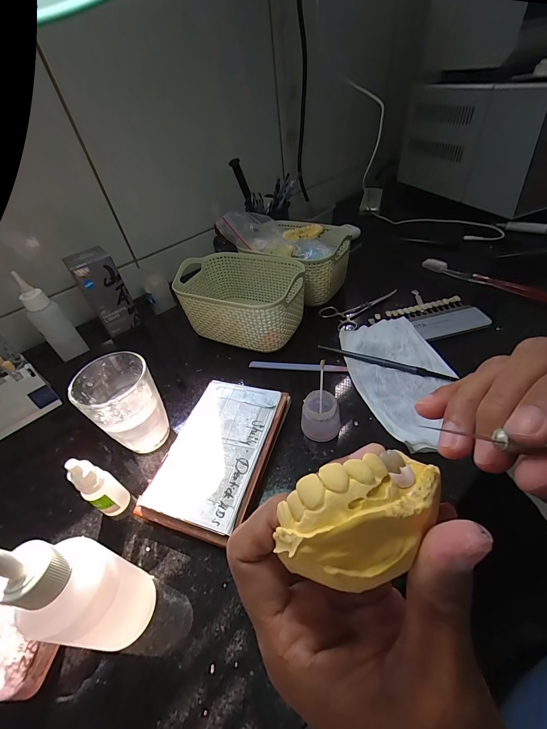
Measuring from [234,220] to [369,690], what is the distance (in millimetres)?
488

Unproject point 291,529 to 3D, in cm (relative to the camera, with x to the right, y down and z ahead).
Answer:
(0.6, 5.6, 10.4)

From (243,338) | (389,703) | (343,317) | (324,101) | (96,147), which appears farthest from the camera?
(324,101)

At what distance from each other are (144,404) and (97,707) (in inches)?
7.91

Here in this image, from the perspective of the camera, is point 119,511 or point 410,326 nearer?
point 119,511

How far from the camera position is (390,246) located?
625mm

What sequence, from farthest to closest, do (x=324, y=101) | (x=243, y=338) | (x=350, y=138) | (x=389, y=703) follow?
(x=350, y=138)
(x=324, y=101)
(x=243, y=338)
(x=389, y=703)

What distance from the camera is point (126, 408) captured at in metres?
0.265

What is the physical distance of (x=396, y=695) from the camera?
0.098 meters

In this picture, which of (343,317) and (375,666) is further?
(343,317)

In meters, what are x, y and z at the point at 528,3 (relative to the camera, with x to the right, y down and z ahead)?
(0.374, -0.529, 0.448)

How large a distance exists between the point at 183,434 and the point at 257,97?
71.3 centimetres

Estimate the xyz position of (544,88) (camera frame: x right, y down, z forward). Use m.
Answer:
(0.444, -0.452, 0.501)

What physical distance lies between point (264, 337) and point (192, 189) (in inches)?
17.07

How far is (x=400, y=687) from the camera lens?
0.323 ft

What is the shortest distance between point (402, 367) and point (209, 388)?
22.6 centimetres

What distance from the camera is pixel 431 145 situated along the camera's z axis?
683mm

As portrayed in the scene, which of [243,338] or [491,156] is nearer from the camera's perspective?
[243,338]

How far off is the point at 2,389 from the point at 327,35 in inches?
27.40

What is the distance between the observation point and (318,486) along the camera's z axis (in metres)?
0.104

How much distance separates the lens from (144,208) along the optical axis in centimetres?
65.7

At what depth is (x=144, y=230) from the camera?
682 mm

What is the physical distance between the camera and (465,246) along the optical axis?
592 mm
